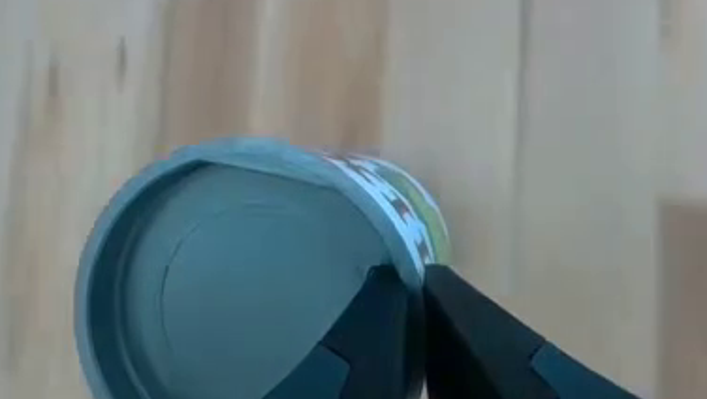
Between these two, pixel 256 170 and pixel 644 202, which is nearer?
pixel 256 170

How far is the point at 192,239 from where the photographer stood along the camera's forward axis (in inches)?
4.59

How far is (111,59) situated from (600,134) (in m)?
0.166

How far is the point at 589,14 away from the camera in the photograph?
0.191 metres

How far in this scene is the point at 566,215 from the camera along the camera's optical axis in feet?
0.613

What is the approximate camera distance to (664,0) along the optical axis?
188 millimetres

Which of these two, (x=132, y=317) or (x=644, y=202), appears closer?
(x=132, y=317)

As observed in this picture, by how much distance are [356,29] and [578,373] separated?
0.156 meters

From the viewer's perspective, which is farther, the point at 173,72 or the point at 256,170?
the point at 173,72

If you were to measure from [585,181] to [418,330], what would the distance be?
11.6 cm

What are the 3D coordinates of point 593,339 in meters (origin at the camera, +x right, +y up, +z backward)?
(0.072, -0.042, -0.183)

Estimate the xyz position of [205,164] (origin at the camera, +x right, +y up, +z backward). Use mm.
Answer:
(-27, 6, -112)

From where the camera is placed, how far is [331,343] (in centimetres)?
7.6

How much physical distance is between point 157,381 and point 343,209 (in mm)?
50

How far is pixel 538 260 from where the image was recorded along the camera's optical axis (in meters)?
0.187

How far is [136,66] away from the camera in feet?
0.695

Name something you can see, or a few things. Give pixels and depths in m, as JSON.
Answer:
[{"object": "can", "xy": [241, 296], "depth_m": 0.116}]

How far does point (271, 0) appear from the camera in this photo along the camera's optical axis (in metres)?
0.207
